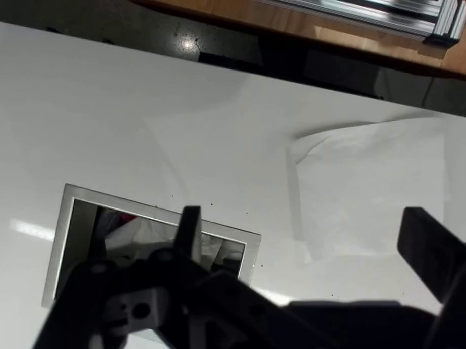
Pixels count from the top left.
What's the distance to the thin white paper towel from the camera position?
Around 46.8cm
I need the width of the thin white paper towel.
Around 17.7cm
